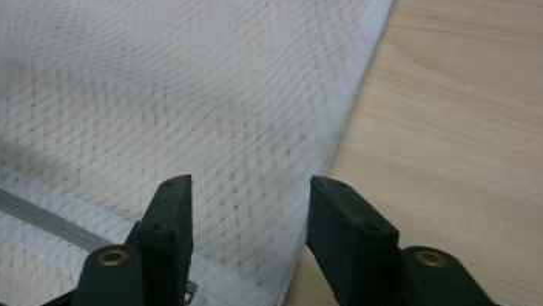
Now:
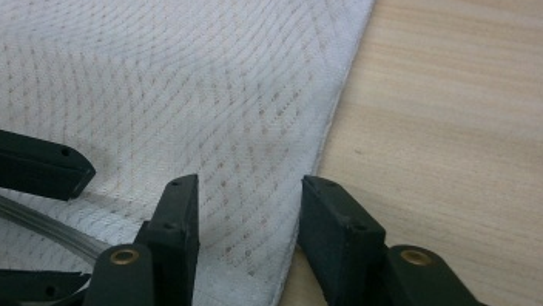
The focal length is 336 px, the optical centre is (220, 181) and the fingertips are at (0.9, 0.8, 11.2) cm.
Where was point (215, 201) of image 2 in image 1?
[228, 221]
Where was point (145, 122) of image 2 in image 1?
[168, 148]
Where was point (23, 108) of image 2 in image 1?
[56, 127]
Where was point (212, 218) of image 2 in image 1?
[225, 236]
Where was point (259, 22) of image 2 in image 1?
[272, 71]
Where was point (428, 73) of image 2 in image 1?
[408, 128]
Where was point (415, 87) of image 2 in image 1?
[398, 138]
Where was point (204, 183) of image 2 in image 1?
[220, 205]
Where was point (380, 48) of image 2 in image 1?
[370, 103]
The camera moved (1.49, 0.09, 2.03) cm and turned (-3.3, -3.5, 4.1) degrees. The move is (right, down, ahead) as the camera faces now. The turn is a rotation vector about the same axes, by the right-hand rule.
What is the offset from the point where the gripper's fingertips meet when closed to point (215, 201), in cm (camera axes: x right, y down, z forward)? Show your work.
In image 1: (228, 221)
Lens distortion: small
With the camera's turn undone = (228, 221) rotated by (3.3, 3.5, -4.1) degrees = (251, 200)
Parallax in x = 251 − 215 = 36 px
Pixels from centre = 251 − 220 = 31 px
Depth = (focal length × move right − pixels from centre × move ahead) / parallax = (336 × 1.49 − 31 × 2.03) / 36 = (500.64 − 62.93) / 36 = 437.71 / 36 = 12.2 cm
Right of the camera = (x − centre x) × depth / focal length = (215 − 220) × 12.2 / 336 = -0.2 cm
Down from the camera = (y − centre y) × depth / focal length = (201 − 181) × 12.2 / 336 = 0.7 cm
From the fingertips = (right, down, depth) − fingertips = (-0.2, 0.7, 12.2) − (0.9, 0.8, 11.2) = (-1.1, -0.1, 1.0) cm
Would closing now pinch that exact spot? maybe
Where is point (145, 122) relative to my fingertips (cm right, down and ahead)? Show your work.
In image 1: (168, 148)
Lens distortion: small
With the camera's turn undone = (168, 148) rotated by (3.3, 3.5, -4.1) degrees = (186, 132)
Parallax in x = 186 − 145 = 41 px
Pixels from centre = 186 − 220 = -34 px
Depth = (focal length × move right − pixels from centre × move ahead) / parallax = (336 × 1.49 − (-34) × 2.03) / 41 = (500.64 − (-69.02)) / 41 = 569.66 / 41 = 13.9 cm
Right of the camera = (x − centre x) × depth / focal length = (145 − 220) × 13.9 / 336 = -3.1 cm
Down from the camera = (y − centre y) × depth / focal length = (122 − 181) × 13.9 / 336 = -2.4 cm
From the fingertips = (right, down, depth) − fingertips = (-3.1, -2.4, 13.9) − (0.9, 0.8, 11.2) = (-4.0, -3.2, 2.7) cm
Would closing now pinch that exact spot? no
